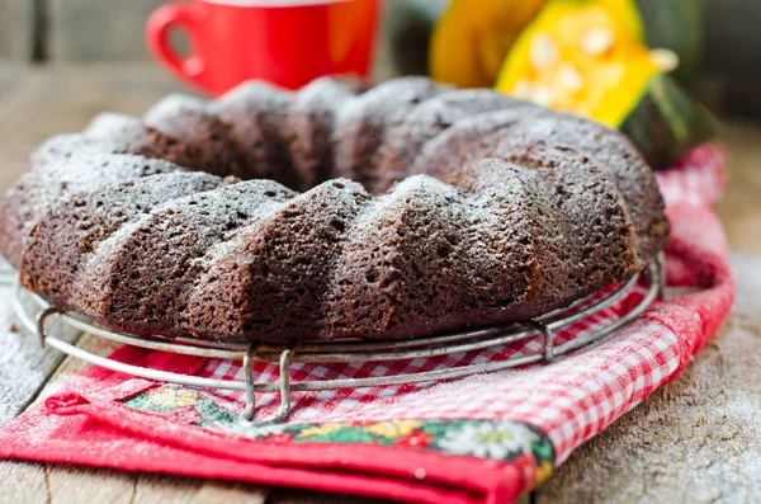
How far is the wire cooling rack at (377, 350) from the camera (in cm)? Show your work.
Edge pixels: (24, 325), (663, 296)
Physical span ≈ 19.7 cm
Span in the image = sqrt((663 - 24)^2 + (325 - 296)^2) = 640 px
Focal length ≈ 1620 px
Depth = focal length * physical span / span in the image = 1620 * 19.7 / 640 = 49.9 cm
